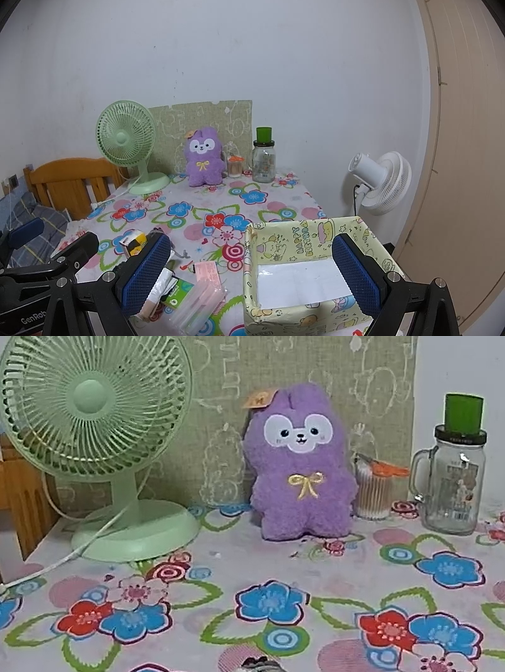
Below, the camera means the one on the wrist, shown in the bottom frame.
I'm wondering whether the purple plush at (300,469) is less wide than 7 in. Yep.
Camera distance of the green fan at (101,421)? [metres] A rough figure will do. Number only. 0.49
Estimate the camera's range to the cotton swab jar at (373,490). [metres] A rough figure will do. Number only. 0.70
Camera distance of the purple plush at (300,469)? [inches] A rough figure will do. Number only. 25
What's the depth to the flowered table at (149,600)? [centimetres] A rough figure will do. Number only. 52
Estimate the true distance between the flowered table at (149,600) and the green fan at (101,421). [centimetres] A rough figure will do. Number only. 20
